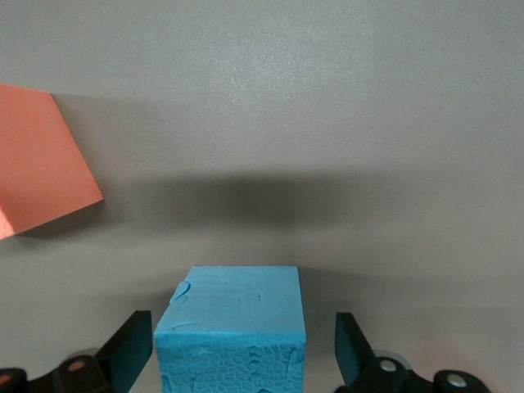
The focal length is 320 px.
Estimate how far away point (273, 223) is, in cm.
17.4
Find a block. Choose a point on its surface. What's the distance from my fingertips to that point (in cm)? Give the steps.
Where the fingertips would meet: at (244, 320), depth ≈ 16.4 cm
Block: at (230, 332), depth ≈ 12.1 cm
Forward = object depth - fingertip depth = 12.1 - 16.4 = -4.3 cm
Right of the fingertips ≈ -0.3 cm
Down from the fingertips ≈ -1.2 cm
Distance = sqrt(forward^2 + right^2 + down^2) = sqrt((-4.3)^2 + (-0.3)^2 + (-1.2)^2) = 4.5 cm
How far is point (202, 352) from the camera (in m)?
0.122
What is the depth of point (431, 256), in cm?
17.6
